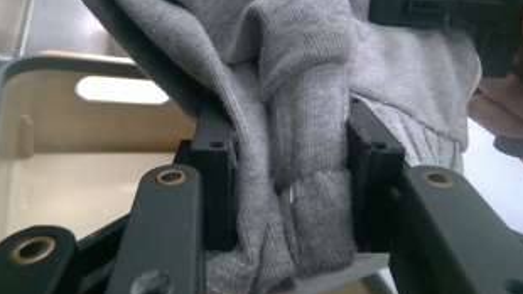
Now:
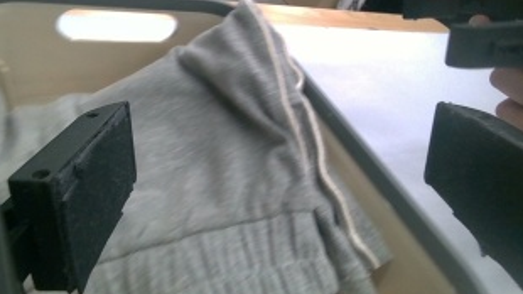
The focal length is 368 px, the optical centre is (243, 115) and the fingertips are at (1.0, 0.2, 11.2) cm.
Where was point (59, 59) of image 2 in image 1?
[75, 117]
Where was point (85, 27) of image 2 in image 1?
[97, 91]
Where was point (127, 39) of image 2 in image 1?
[132, 101]
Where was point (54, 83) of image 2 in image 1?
[69, 139]
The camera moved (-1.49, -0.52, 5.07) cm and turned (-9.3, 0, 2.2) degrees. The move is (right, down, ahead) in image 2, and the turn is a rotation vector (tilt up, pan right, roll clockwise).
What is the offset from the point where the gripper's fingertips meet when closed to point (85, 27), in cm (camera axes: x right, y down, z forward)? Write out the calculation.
Same point in image 1: (97, 91)
Lens distortion: small
Corrected for the turn = (97, 91) rotated by (9.3, 0, -2.2) degrees = (92, 36)
Parallax in y = 36 − 27 = 9 px, too small to triangulate
Estimated depth ≈ 27.8 cm
Right of the camera = (x − centre x) × depth ÷ focal length = (85 − 243) × 27.8 ÷ 368 = -11.9 cm
Down from the camera = (y − centre y) × depth ÷ focal length = (27 − 115) × 27.8 ÷ 368 = -6.6 cm
Offset = (right, down, depth) − fingertips = (-11.9, -6.6, 27.8) − (1.0, 0.2, 11.2) = (-12.9, -6.8, 16.6) cm
Is that point where the fingertips would close? no
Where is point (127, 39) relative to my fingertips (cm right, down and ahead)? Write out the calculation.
Same point in image 1: (132, 101)
Lens distortion: small
Corrected for the turn = (132, 101) rotated by (9.3, 0, -2.2) degrees = (128, 45)
Parallax in y = 45 − 39 = 6 px, too small to triangulate
Estimated depth ≈ 27.8 cm
Right of the camera = (x − centre x) × depth ÷ focal length = (127 − 243) × 27.8 ÷ 368 = -8.8 cm
Down from the camera = (y − centre y) × depth ÷ focal length = (39 − 115) × 27.8 ÷ 368 = -5.7 cm
Offset = (right, down, depth) − fingertips = (-8.8, -5.7, 27.8) − (1.0, 0.2, 11.2) = (-9.8, -5.9, 16.6) cm
Is that point where the fingertips would close? no
